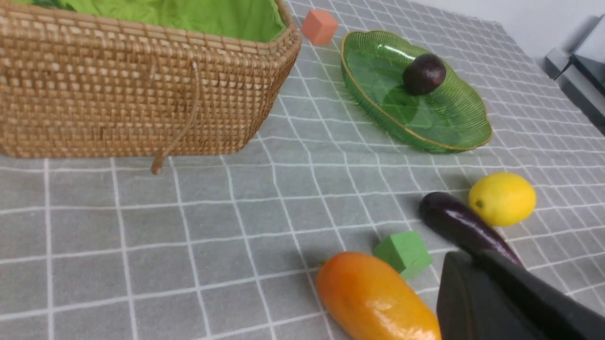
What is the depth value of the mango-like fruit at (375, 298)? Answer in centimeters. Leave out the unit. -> 31.2
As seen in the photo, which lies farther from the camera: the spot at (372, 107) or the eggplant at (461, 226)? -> spot at (372, 107)
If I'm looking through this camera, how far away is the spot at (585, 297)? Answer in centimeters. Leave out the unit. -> 53.3
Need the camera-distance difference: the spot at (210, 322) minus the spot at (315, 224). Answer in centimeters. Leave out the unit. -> -10.4
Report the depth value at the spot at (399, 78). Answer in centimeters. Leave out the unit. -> 68.3
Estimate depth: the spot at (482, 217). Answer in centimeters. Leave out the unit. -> 50.5
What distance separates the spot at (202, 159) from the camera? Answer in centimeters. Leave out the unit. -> 40.7
